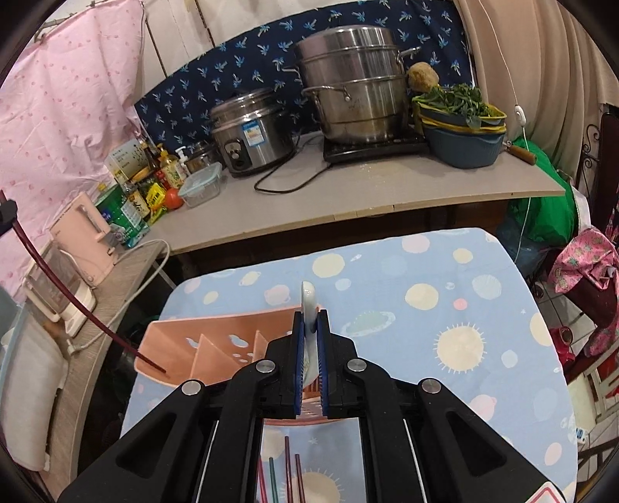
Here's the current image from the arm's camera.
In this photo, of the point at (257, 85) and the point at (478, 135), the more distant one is the point at (257, 85).
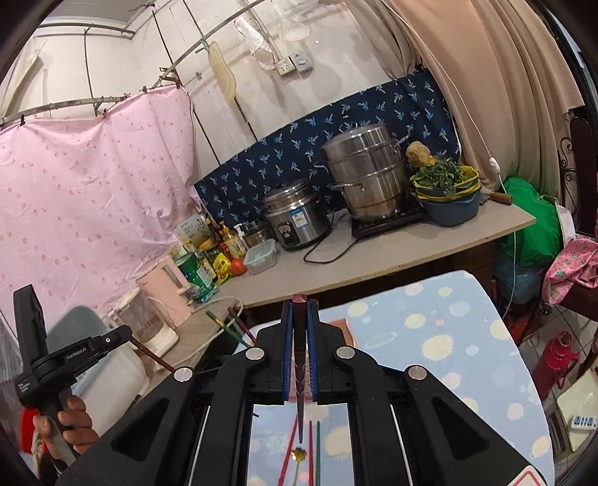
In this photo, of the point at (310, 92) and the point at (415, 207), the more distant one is the point at (310, 92).
